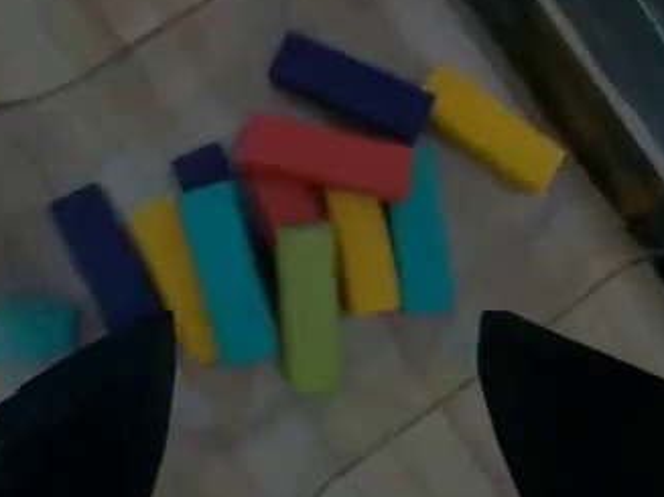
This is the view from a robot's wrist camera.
> Is the fingertip distance to the long yellow-green plastic brick located at (478,122) shorter than 6.9 inches?
No.
> Determine if the end effector, advanced 2.6 inches along its pointing direction, would still be short of the green block located at (307,244).
Yes.
> Left or right: which way must the jaws travel to line up with the chunky red block located at (334,159)?
Right.
> please estimate depth for the chunky red block located at (334,159)
Report lengths in inches.
11.3 inches.
